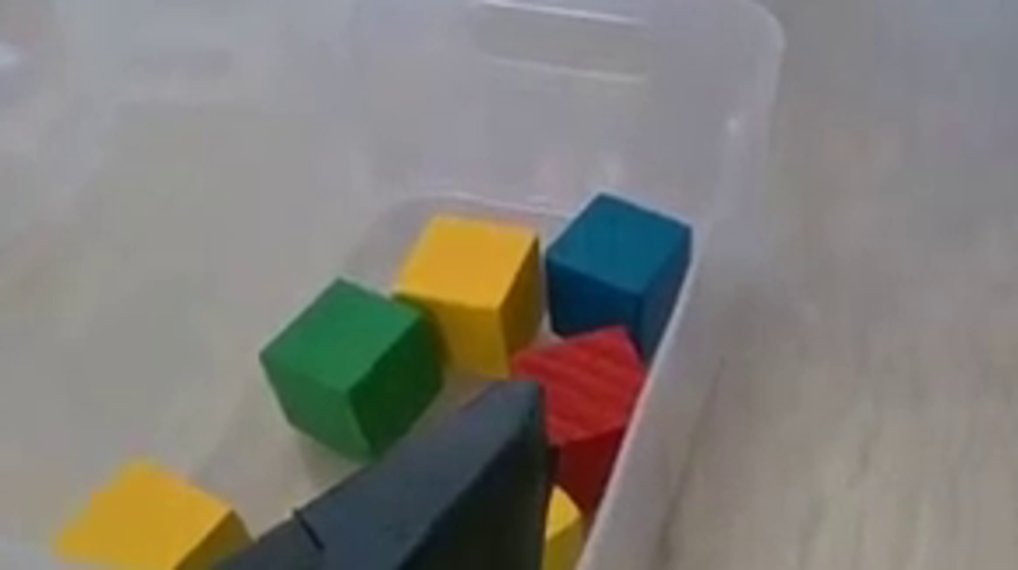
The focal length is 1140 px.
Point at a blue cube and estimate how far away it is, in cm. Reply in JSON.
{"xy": [617, 260], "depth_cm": 29.7}
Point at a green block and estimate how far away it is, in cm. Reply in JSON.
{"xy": [351, 361], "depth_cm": 27.3}
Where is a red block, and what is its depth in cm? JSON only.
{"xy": [585, 368], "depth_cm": 26.9}
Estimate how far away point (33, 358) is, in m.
0.322
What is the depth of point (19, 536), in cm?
27.9
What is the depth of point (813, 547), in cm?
27.2
